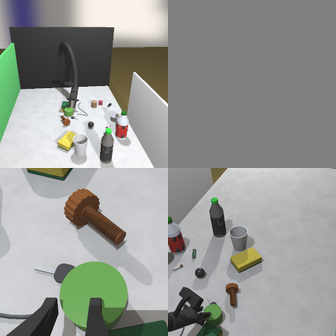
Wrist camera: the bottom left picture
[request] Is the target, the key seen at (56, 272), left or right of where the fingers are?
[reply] left
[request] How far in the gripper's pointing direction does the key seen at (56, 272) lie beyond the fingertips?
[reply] 7.1 cm
